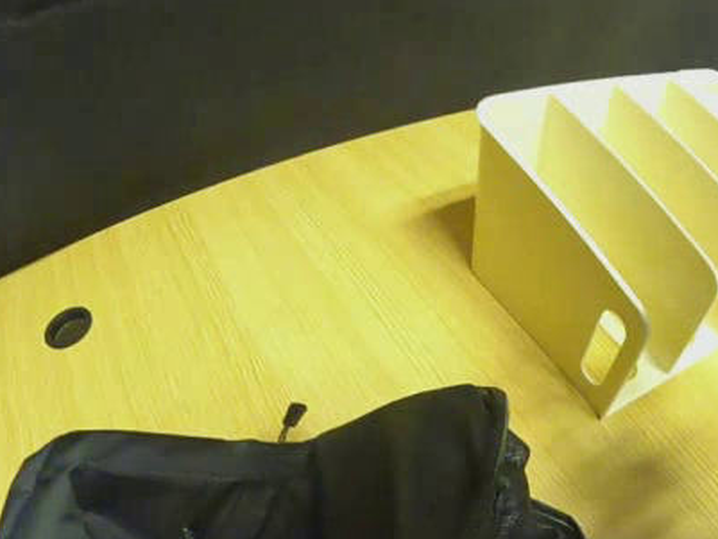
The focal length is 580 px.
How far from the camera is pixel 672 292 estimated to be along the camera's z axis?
0.42 metres

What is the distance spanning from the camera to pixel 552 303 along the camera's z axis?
44.5cm

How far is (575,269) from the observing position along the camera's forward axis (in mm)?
395

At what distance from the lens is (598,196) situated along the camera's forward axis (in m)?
0.47

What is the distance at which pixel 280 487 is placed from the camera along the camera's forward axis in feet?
1.17

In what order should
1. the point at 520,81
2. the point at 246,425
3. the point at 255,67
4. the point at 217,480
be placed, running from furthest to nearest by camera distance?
the point at 520,81
the point at 255,67
the point at 246,425
the point at 217,480

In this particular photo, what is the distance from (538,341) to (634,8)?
0.56 metres

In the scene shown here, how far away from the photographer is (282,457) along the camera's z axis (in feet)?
1.23

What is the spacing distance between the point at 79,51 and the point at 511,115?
0.40 meters

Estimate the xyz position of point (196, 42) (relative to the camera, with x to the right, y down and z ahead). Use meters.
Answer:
(-0.163, -0.266, 0.522)

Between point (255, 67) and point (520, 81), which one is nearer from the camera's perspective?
point (255, 67)

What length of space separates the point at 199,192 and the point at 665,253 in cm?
52.5

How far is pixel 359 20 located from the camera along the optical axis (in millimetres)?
591

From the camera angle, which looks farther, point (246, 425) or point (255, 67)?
point (255, 67)

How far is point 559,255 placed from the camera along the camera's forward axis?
1.338 feet

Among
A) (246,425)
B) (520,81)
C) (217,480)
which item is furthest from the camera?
(520,81)

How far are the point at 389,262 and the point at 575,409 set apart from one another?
0.811 feet

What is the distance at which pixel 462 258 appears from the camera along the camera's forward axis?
22.78 inches

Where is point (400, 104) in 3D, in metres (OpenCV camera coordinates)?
(0.049, -0.248, 0.725)

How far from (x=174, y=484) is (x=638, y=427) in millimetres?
369

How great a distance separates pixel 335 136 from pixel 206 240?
0.750ft

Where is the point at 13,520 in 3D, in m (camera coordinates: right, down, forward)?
(-0.249, 0.181, 0.313)

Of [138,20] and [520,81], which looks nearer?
[138,20]
